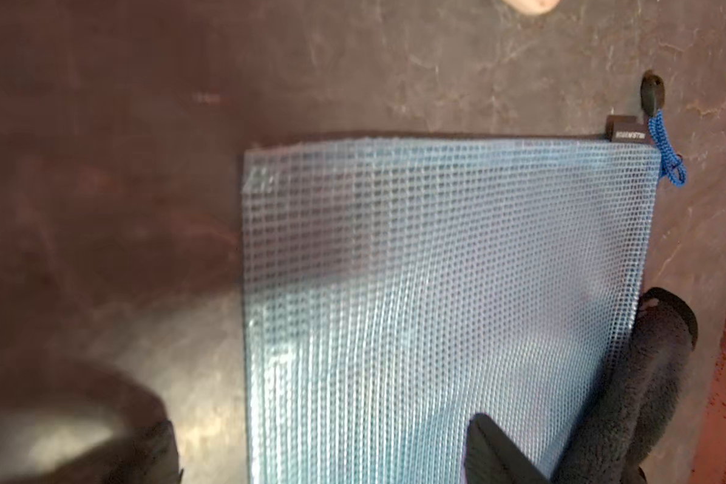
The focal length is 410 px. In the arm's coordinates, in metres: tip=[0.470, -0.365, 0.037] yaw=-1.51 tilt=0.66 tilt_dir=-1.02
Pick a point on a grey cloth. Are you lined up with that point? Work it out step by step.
Grey cloth: pixel (600, 479)
Going straight down, the gripper lands at: (278, 386)
Offset right in the picture ≈ 0.188 m
Offset up in the picture ≈ -0.114 m
Picture right, in the arm's axes = (cos(yaw), sin(yaw)) = (cos(-1.51), sin(-1.51)) = (0.061, -0.998)
Picture up, in the arm's axes = (-sin(yaw), cos(yaw)) = (0.998, 0.061)
Move = offset right × picture right + offset up × picture up = 0.188 × (0.061, -0.998) + (-0.114) × (0.998, 0.061) = (-0.102, -0.195) m
New position = tip + move = (0.470, -0.365) + (-0.102, -0.195) = (0.368, -0.560) m
Length of the move = √((-0.102)² + (-0.195)²) = 0.220 m
Lined up (within 0.02 m)? 0.220 ≥ 0.02, so no
